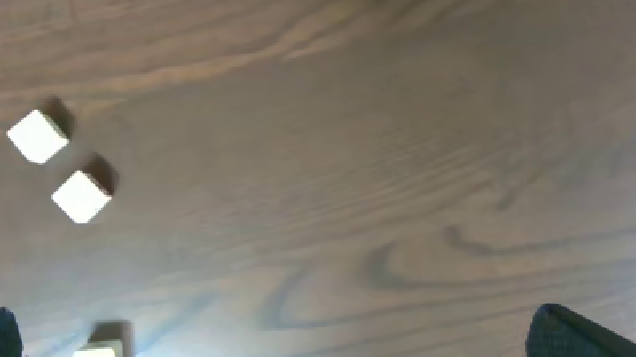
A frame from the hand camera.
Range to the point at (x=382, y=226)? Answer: 18.1 in
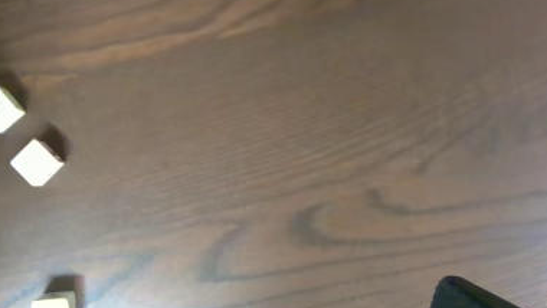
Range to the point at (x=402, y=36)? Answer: 19.1 in
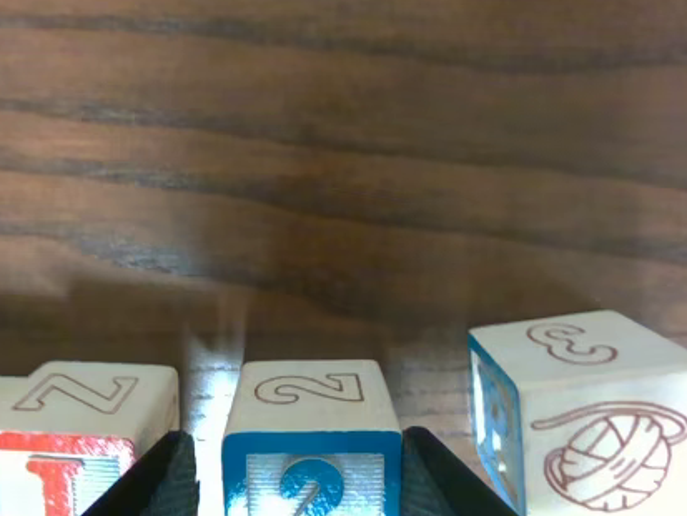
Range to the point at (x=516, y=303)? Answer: 4.6 in
